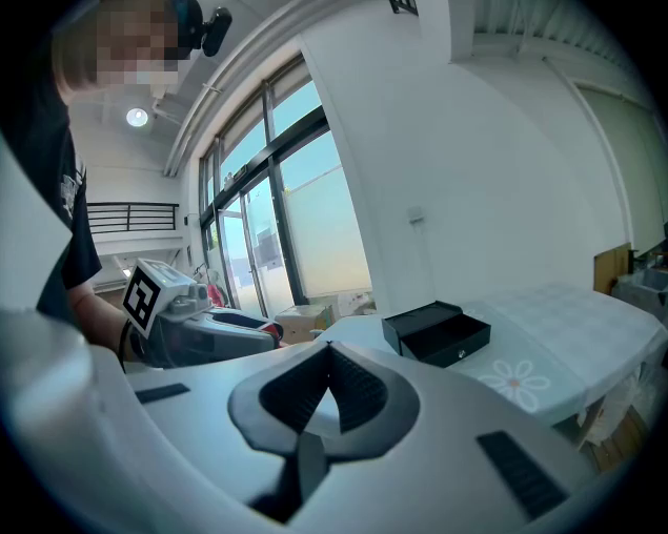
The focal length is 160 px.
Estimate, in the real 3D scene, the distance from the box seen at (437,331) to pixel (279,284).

Approximately 1.818 meters.

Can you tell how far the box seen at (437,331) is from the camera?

Approximately 0.416 meters.

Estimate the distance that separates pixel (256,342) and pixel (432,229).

Approximately 1.012 meters.

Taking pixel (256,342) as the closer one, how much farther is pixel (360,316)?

Approximately 0.714 meters.

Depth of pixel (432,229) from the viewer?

Approximately 0.842 meters.

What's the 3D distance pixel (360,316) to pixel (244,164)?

Approximately 2.496 meters.

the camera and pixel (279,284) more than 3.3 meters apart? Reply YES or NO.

NO.

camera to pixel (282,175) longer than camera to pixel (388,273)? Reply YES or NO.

YES.

